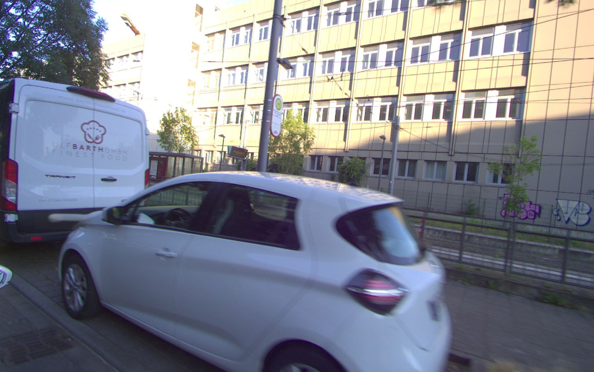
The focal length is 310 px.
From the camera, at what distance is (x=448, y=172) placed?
78.0 feet

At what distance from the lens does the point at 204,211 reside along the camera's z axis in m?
2.34

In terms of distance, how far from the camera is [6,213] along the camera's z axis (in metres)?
3.84

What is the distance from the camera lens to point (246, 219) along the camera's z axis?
2.49 meters

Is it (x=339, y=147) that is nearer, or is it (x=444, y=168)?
(x=444, y=168)

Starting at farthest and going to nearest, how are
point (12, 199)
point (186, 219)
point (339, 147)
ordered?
1. point (339, 147)
2. point (12, 199)
3. point (186, 219)

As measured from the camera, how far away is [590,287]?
15.4 feet

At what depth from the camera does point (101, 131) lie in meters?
4.68

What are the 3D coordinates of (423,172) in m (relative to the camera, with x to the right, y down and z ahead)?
(10.19, -1.68, 24.85)

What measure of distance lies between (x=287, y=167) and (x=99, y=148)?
19257mm

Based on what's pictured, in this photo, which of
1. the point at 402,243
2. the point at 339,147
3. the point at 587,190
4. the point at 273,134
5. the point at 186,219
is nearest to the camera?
the point at 402,243

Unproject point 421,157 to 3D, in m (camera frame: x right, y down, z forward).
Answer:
(10.03, -2.93, 24.89)

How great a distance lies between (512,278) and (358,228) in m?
4.82

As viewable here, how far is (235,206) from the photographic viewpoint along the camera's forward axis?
240 centimetres

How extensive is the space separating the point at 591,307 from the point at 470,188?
2036cm

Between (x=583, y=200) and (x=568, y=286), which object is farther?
(x=583, y=200)

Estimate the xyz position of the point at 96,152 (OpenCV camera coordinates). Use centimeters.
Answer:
(-307, -61, 464)

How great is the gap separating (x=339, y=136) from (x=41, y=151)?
26346mm

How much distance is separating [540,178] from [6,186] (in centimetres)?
2632

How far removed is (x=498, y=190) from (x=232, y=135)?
27.5m

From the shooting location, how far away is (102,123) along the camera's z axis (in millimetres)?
4716

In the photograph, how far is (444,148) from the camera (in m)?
24.0

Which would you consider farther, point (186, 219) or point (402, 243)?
point (186, 219)
